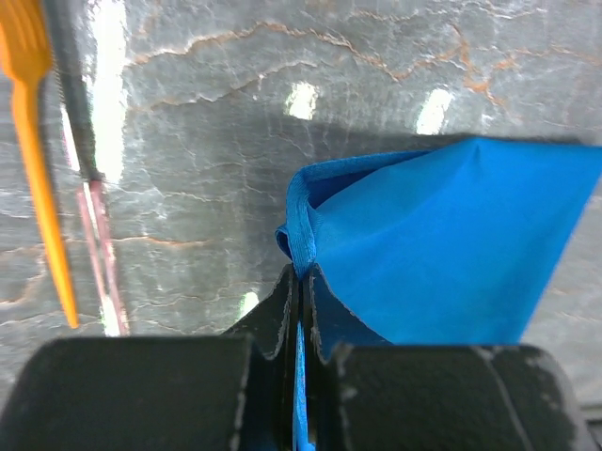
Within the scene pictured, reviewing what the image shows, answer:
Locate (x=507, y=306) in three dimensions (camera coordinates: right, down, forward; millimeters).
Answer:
(153, 61, 279)

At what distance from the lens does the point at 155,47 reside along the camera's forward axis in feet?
0.49

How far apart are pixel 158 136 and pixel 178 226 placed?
0.158ft

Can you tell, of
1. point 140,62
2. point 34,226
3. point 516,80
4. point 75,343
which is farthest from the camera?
point 516,80

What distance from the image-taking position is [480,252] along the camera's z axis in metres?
0.25

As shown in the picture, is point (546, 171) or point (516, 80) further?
point (546, 171)

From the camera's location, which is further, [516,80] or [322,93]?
[516,80]

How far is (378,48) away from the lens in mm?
172

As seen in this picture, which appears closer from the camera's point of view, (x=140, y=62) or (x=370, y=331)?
(x=370, y=331)

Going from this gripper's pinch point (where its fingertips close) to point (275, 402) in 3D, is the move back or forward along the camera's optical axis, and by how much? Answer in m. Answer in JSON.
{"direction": "back", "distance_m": 0.095}

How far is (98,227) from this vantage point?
0.596 feet

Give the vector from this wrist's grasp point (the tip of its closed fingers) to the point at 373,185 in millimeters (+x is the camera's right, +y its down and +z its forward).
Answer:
(37, -40, 44)

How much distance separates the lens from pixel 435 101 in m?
0.19

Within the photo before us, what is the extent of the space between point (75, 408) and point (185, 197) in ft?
0.54

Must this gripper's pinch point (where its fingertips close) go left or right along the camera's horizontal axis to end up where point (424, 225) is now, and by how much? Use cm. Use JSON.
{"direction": "right", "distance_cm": 7.4}

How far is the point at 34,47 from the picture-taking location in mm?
132

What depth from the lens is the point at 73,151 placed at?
0.16 metres

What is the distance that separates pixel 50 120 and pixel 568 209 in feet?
0.98

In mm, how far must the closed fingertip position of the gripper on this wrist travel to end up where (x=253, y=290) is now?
85

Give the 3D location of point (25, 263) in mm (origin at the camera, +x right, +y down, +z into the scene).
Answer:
(-140, 18, 182)

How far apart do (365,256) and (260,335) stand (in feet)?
0.46

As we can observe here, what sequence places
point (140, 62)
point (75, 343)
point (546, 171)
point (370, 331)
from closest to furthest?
point (75, 343), point (370, 331), point (140, 62), point (546, 171)

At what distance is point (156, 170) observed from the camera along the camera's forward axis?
0.17 meters

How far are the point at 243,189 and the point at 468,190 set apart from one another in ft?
0.44

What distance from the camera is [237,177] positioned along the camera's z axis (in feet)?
0.61

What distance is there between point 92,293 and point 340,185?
146 mm

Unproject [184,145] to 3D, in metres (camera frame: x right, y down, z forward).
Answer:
(-0.057, -0.038, 0.172)
